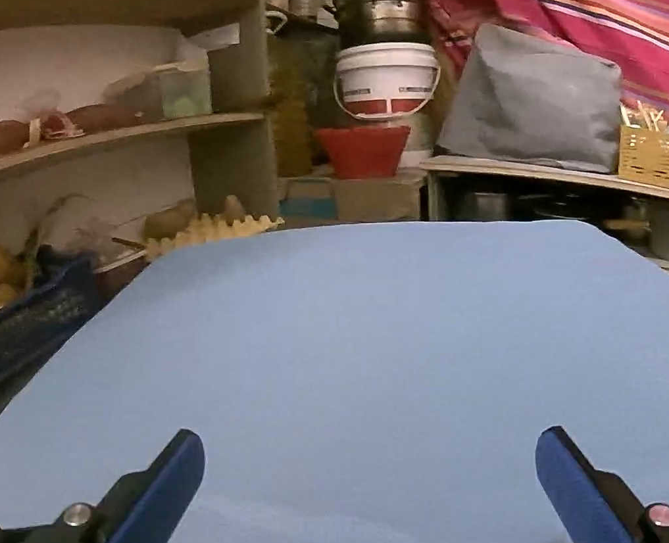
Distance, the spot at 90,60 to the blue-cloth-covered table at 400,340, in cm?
87.0

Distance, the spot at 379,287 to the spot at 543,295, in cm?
17.0

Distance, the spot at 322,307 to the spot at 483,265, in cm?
20.3

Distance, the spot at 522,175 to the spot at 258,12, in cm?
71.7

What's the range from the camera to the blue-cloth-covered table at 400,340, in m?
0.318

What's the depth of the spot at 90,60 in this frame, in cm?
67.8

